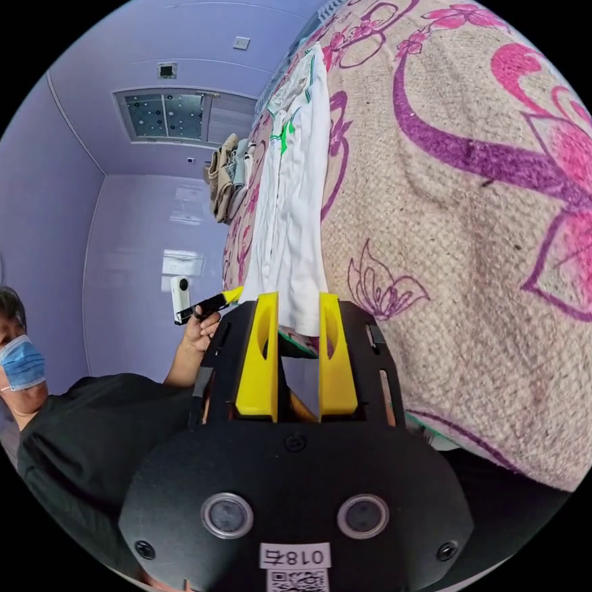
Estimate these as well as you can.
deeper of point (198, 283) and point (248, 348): point (198, 283)
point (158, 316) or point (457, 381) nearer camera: point (457, 381)
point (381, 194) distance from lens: 10.5 centimetres
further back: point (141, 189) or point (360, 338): point (141, 189)
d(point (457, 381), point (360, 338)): 5.6 centimetres
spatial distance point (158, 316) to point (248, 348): 285.7 centimetres
